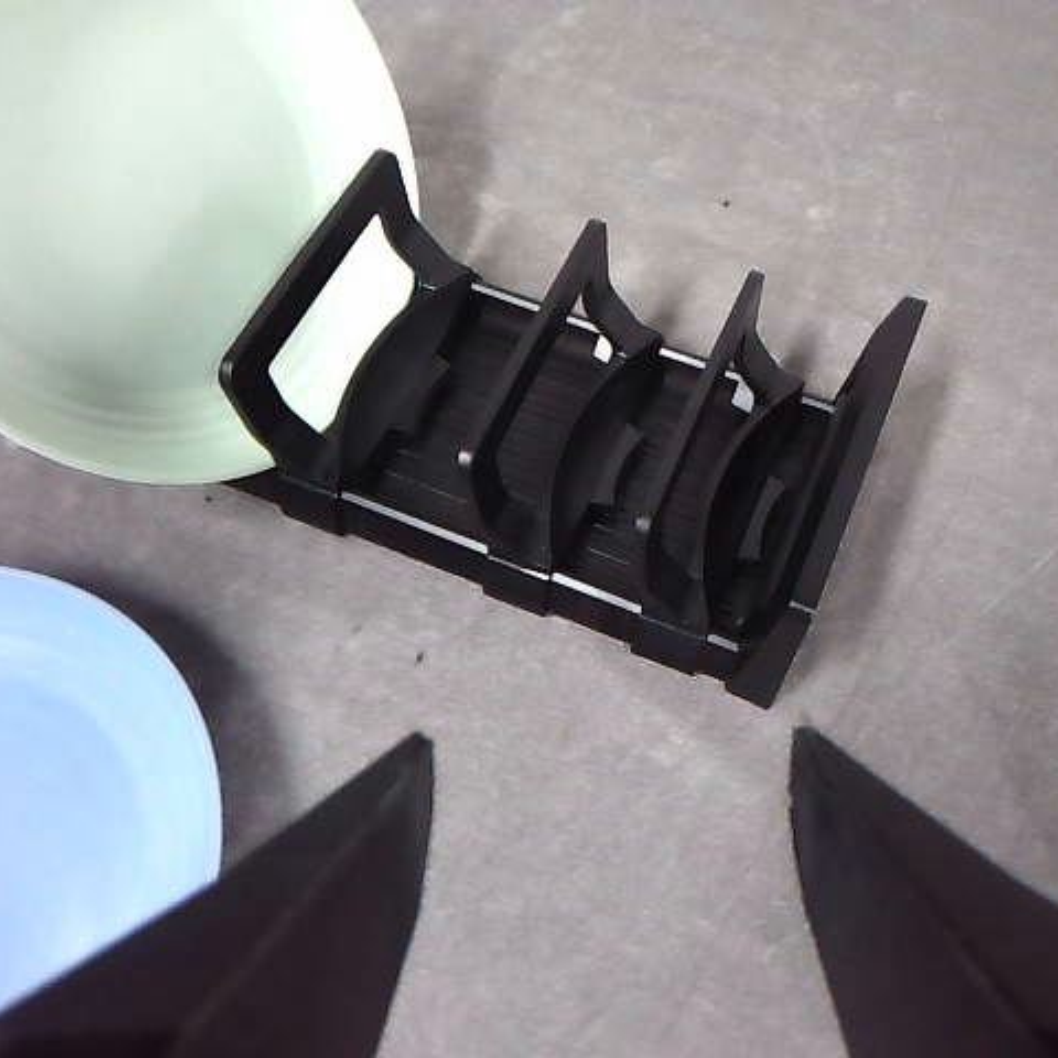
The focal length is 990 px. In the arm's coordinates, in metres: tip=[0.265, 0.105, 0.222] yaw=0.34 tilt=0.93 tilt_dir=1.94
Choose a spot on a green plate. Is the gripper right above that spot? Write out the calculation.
Green plate: pixel (113, 170)
Where the gripper would land: (635, 989)
Gap right in the picture ~ -0.167 m
Gap up in the picture ~ 0.231 m
Picture right, in the arm's axes = (cos(yaw), sin(yaw)) = (cos(0.34), sin(0.34)) = (0.943, 0.333)
Picture up, in the arm's axes = (-sin(yaw), cos(yaw)) = (-0.333, 0.943)
Move = gap right * picture right + gap up * picture up = -0.167 * (0.943, 0.333) + 0.231 * (-0.333, 0.943) = (-0.234, 0.162) m
New position = tip + move = (0.265, 0.105) + (-0.234, 0.162) = (0.031, 0.267) m
Distance to move = sqrt((-0.234)**2 + 0.162**2) = 0.285 m
Lined up (within 0.02 m)? 0.285 >= 0.02, so no
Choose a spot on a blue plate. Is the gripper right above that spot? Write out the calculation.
Blue plate: pixel (49, 754)
Where the gripper would land: (635, 989)
Gap right in the picture ~ -0.185 m
Gap up in the picture ~ 0.067 m
Picture right, in the arm's axes = (cos(yaw), sin(yaw)) = (cos(0.34), sin(0.34)) = (0.943, 0.333)
Picture up, in the arm's axes = (-sin(yaw), cos(yaw)) = (-0.333, 0.943)
Move = gap right * picture right + gap up * picture up = -0.185 * (0.943, 0.333) + 0.067 * (-0.333, 0.943) = (-0.197, 0.002) m
New position = tip + move = (0.265, 0.105) + (-0.197, 0.002) = (0.068, 0.107) m
Distance to move = sqrt((-0.197)**2 + 0.002**2) = 0.197 m
Lined up (within 0.02 m)? 0.197 >= 0.02, so no
